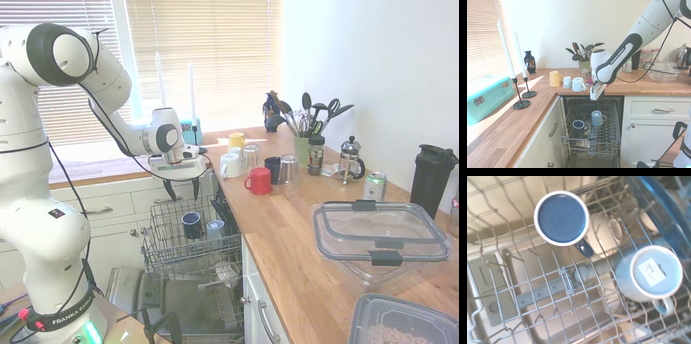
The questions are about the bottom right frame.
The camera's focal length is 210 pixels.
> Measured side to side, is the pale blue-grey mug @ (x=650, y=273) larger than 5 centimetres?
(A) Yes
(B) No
(A) Yes
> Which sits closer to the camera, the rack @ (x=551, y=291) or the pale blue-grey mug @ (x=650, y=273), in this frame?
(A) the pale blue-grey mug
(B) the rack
(A) the pale blue-grey mug
